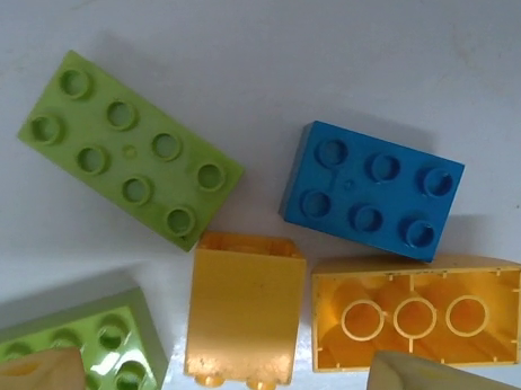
1. Turn this photo upside down. Is the gripper then to the right or left of the upturned yellow brick seen at [417, 313]?
(A) right
(B) left
(A) right
2. In a left-right flipped copy of this picture, which side would the lime oblong brick seen at [129, 150] be on relative to the upturned yellow brick seen at [417, 313], right or left?
(A) left
(B) right
(B) right
3. Which side edge, right or left, could the lime oblong brick seen at [129, 150] reach with the shorter sideways trip?
(A) left
(B) right
(A) left
